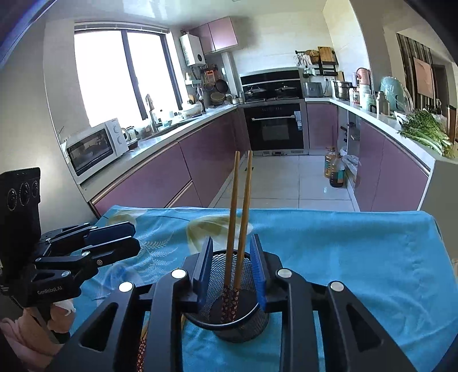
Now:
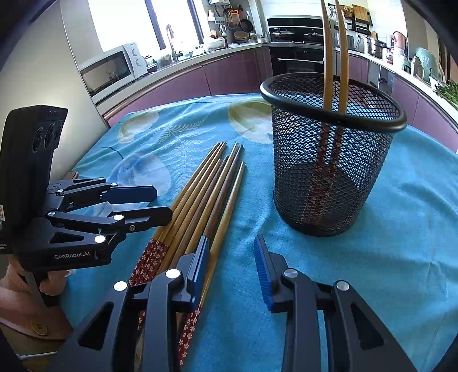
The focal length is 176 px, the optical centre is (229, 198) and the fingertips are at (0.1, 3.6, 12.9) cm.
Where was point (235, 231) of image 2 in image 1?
[186, 336]
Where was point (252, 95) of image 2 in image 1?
[207, 211]
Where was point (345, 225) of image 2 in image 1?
[256, 333]
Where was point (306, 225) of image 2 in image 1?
[225, 336]
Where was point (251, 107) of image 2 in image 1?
[203, 228]
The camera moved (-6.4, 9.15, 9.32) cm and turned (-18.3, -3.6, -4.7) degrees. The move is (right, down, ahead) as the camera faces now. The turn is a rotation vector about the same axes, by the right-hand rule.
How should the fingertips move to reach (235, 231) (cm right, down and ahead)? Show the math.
In image 1: (186, 336)
Lens distortion: too large to triangulate
Estimated depth ≈ 14.0 cm
Right of the camera = (x - centre x) * depth / focal length = (235 - 229) * 14.0 / 176 = 0.5 cm
Down from the camera = (y - centre y) * depth / focal length = (231 - 198) * 14.0 / 176 = 2.6 cm
From the fingertips = (right, down, depth) - fingertips = (0.5, 2.6, 14.0) - (0.1, 3.6, 12.9) = (0.4, -1.0, 1.1) cm
Between the fingers? maybe
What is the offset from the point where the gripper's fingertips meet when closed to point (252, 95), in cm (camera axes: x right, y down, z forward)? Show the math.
In image 1: (207, 211)
Lens distortion: too large to triangulate
Estimated depth ≈ 27.7 cm
Right of the camera ≈ 4.0 cm
Down from the camera ≈ -18.5 cm
From the fingertips = (right, down, depth) - fingertips = (4.0, -18.5, 27.7) - (0.1, 3.6, 12.9) = (3.9, -22.1, 14.8) cm
Between the fingers? no
